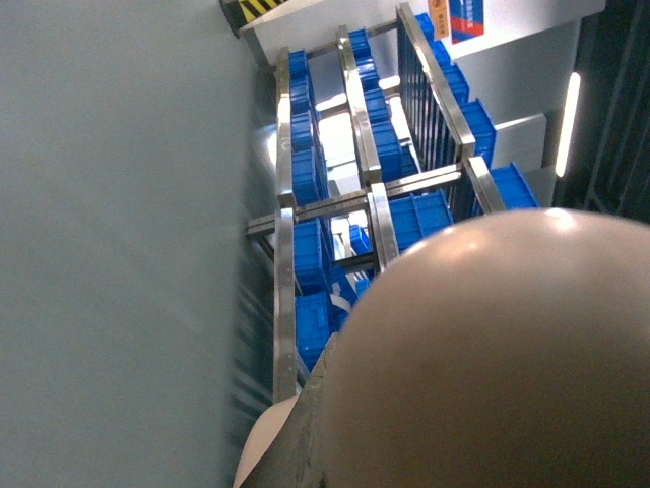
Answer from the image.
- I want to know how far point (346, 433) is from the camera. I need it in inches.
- 2.5 inches.
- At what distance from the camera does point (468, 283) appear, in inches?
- 2.5 inches.
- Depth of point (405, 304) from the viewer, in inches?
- 2.6 inches.
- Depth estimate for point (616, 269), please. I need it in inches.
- 2.3 inches.
